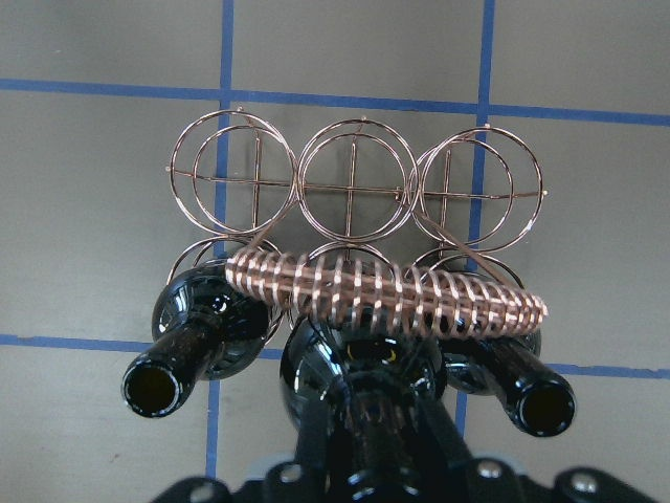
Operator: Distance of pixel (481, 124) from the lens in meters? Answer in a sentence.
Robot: Relative to the camera, pixel (481, 124) sits at a depth of 0.444 metres.
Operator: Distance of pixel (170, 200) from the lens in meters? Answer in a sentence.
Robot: Relative to the camera, pixel (170, 200) sits at a depth of 0.450 metres.
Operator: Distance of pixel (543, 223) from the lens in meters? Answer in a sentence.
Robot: Relative to the camera, pixel (543, 223) sits at a depth of 0.452 metres.
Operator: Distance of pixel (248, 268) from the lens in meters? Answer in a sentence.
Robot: Relative to the camera, pixel (248, 268) sits at a depth of 0.137 metres.
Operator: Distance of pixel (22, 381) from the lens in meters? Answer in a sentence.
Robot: Relative to the camera, pixel (22, 381) sits at a depth of 0.464 metres.
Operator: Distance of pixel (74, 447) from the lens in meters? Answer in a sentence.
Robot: Relative to the camera, pixel (74, 447) sits at a depth of 0.470 metres.
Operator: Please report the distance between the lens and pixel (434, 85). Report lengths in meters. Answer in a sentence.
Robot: The distance from the camera to pixel (434, 85) comes out to 0.441 metres.
